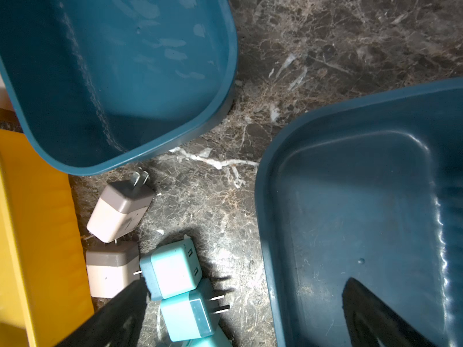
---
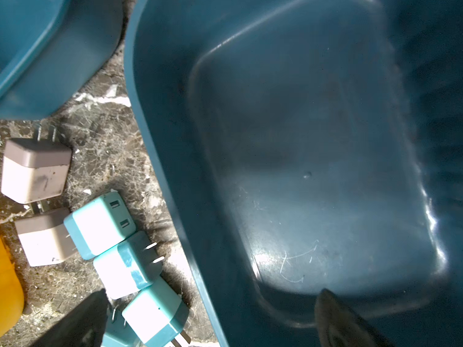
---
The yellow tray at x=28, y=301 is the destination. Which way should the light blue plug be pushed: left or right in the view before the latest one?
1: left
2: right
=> 1: left
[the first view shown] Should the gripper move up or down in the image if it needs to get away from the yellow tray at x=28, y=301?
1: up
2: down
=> 1: up
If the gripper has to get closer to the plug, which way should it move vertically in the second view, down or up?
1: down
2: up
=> 1: down
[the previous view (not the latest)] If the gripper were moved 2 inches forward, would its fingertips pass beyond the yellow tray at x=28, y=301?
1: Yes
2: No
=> 1: Yes
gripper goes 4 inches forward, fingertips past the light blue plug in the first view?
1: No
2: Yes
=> 2: Yes
